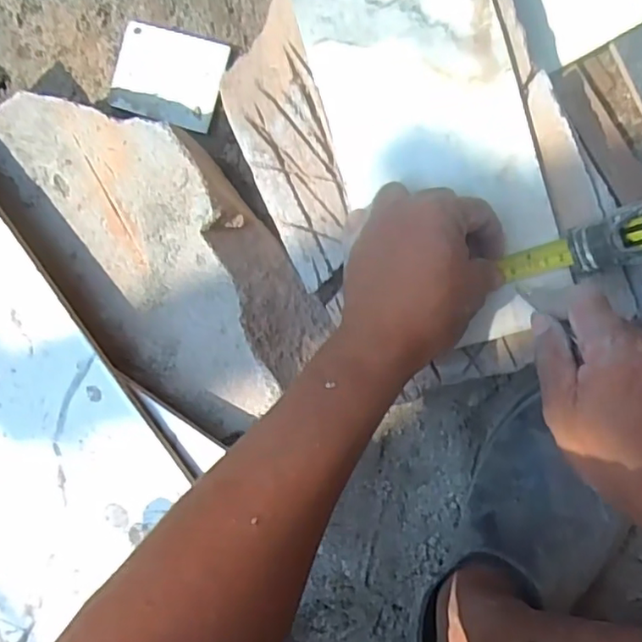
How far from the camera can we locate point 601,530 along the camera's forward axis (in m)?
0.42

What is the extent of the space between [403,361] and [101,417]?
225 millimetres

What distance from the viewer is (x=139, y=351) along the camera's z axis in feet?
1.40

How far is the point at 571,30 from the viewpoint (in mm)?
424

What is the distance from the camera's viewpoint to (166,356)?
0.42m

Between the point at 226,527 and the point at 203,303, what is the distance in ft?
0.70

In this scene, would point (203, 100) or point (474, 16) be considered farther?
point (203, 100)

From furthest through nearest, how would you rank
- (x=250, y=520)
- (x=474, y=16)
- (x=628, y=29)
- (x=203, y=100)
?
(x=203, y=100) → (x=628, y=29) → (x=474, y=16) → (x=250, y=520)

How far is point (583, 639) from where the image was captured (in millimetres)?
291

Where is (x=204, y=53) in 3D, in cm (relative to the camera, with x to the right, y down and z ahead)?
(-9.4, -21.6, 48.5)

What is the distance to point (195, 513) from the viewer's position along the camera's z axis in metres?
0.24

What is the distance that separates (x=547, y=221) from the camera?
37.7 cm

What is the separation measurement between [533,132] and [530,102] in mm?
20

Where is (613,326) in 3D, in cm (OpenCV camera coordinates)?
(15.0, 0.3, 30.7)

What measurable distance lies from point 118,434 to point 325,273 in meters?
0.18

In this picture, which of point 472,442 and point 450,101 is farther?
point 472,442

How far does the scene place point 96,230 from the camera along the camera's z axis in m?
0.43

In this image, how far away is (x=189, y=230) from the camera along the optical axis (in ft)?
1.37

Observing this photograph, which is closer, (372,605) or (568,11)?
(568,11)

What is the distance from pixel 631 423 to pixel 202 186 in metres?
0.30

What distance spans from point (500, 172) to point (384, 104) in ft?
0.28

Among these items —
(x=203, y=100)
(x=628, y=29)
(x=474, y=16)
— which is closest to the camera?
(x=474, y=16)

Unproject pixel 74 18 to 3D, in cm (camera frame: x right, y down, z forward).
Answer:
(-20.9, -25.7, 50.8)
